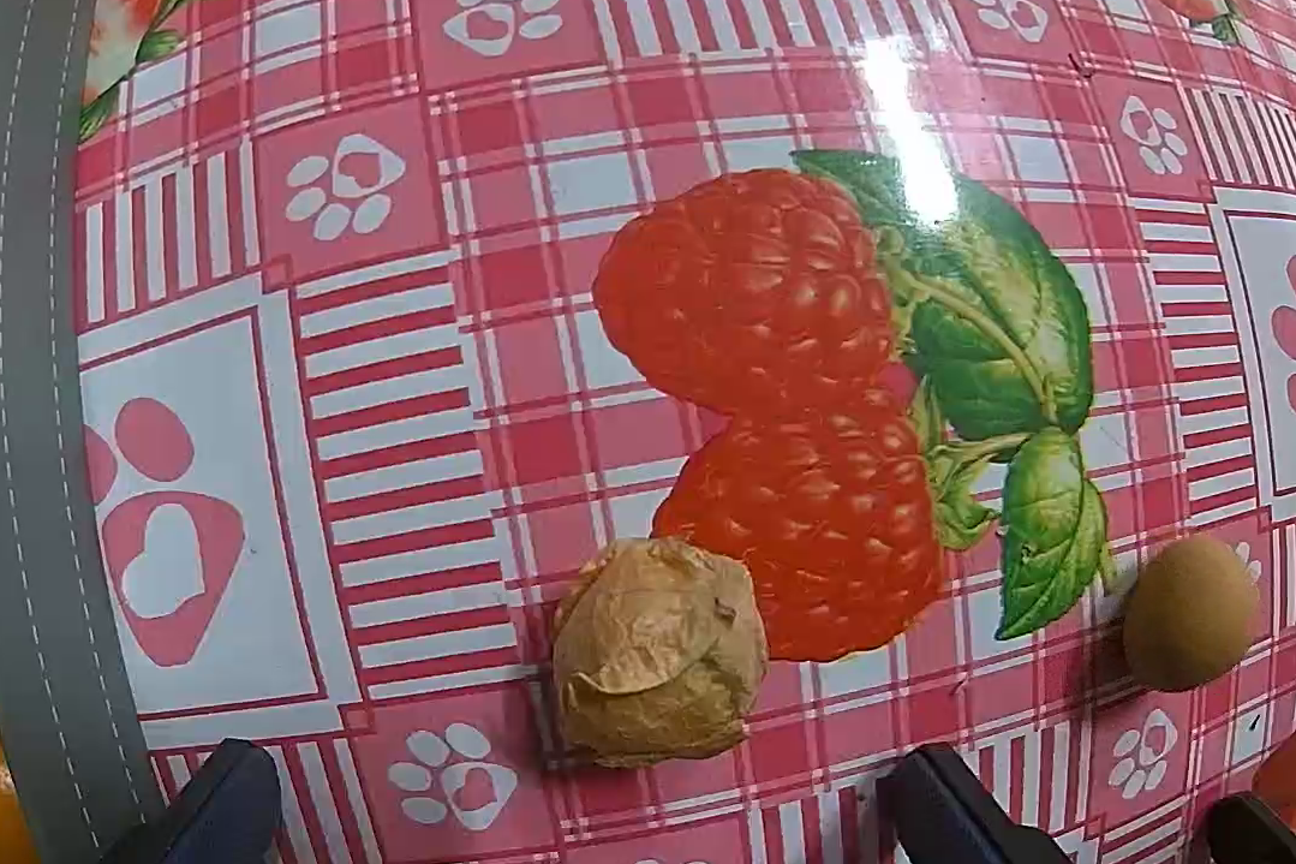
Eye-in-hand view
Not the pixel distance, the real one: how far is the orange fruit at (1, 859) from the smooth brown round fruit at (1195, 600)? Report lengths in cm. 19.1
